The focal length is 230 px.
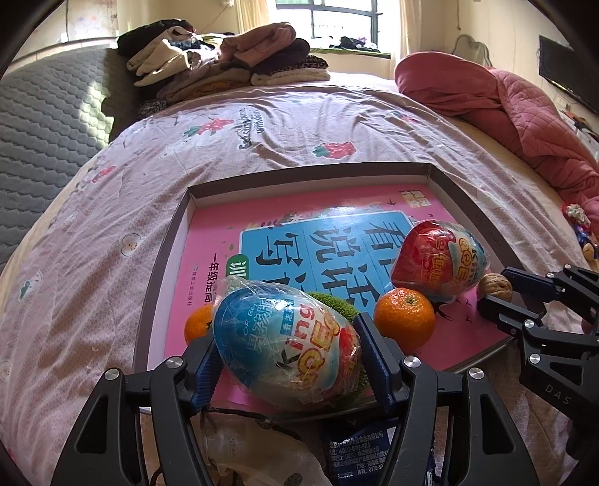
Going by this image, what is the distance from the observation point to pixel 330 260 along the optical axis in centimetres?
18.5

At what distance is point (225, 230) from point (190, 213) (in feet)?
0.166

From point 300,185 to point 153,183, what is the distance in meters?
0.229

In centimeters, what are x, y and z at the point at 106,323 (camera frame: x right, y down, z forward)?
(-17.0, 6.1, 15.0)

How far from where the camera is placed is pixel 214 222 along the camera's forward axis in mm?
228

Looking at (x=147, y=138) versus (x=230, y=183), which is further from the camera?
(x=147, y=138)

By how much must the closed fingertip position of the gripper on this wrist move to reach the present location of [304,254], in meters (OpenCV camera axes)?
(0.007, -0.036, 0.062)

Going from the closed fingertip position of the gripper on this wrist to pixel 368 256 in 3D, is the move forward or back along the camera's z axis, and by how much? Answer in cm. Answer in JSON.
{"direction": "forward", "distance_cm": 5.5}

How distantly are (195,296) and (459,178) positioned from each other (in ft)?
1.204

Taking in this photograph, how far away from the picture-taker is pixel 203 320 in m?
0.124

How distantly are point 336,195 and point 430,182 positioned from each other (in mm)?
130

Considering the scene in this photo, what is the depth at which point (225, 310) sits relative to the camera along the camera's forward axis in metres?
0.085

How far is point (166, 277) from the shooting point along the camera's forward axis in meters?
0.169

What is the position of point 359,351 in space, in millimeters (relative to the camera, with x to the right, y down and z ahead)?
(28, 42, 93)

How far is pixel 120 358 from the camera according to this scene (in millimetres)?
131

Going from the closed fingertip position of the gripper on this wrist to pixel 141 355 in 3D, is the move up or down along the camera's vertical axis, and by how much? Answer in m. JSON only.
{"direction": "down", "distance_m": 0.029}

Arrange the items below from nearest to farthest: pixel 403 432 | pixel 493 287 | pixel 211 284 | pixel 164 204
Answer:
pixel 403 432 → pixel 493 287 → pixel 211 284 → pixel 164 204

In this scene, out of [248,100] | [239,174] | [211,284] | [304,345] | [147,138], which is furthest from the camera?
[248,100]

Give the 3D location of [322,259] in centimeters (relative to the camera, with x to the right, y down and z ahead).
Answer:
(2.2, 0.3, 18.6)

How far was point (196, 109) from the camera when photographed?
1.791 feet

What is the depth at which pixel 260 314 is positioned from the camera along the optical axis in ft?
0.263

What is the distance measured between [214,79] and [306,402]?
1232 millimetres

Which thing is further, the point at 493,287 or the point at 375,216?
the point at 375,216

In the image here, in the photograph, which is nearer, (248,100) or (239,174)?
(239,174)

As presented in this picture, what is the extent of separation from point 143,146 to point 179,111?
261 mm

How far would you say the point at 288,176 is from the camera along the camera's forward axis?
242 millimetres

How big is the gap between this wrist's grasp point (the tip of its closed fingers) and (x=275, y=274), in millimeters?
57
